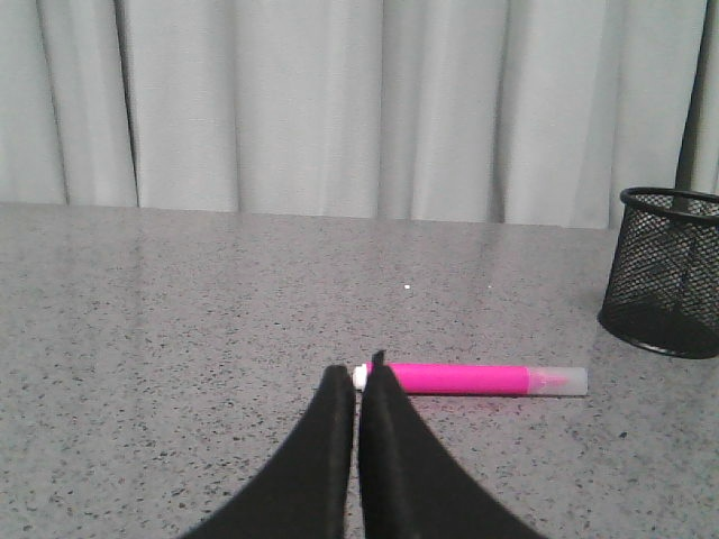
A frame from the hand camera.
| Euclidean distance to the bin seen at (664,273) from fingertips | 12.5 inches |
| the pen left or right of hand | right |
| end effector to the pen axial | 6.5 inches |
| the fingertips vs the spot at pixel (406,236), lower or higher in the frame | lower |
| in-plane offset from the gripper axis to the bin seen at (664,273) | 7.9 inches to the right, then 2.8 inches down |
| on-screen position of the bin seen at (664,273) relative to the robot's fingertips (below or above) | above |
